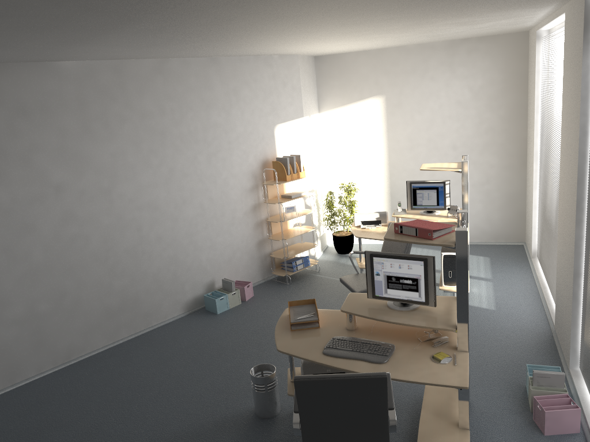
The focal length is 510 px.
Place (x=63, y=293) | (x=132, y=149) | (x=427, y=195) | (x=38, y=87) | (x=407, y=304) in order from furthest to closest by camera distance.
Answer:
(x=427, y=195)
(x=132, y=149)
(x=63, y=293)
(x=38, y=87)
(x=407, y=304)

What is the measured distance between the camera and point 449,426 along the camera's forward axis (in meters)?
3.56

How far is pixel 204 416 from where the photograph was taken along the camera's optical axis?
4.17 metres

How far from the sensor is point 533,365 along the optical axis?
13.5ft

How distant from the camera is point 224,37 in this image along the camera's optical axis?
4239mm

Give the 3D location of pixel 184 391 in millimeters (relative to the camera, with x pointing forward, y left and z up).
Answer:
(4568, 992, -1527)

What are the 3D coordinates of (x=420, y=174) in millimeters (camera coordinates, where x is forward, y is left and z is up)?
(7767, -1914, 714)

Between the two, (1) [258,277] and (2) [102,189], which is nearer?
(2) [102,189]

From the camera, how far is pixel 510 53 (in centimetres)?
697

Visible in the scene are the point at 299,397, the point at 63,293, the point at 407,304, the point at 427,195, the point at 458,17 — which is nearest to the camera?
the point at 299,397

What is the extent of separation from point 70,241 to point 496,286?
15.9 ft

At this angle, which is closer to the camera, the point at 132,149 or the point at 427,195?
the point at 132,149

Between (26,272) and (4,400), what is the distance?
1179 mm

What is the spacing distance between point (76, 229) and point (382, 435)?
375 cm

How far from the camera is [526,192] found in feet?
24.2

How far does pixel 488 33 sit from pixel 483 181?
2.07 meters

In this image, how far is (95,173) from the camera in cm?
526

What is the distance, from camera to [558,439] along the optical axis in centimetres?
353

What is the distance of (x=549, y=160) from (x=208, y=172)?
3908 millimetres

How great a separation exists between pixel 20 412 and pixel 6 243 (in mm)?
1517

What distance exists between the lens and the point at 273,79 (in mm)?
6810

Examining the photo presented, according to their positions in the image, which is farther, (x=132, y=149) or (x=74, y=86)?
(x=132, y=149)

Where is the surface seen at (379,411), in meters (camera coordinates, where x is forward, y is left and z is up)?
(2.75, -0.45, -1.03)
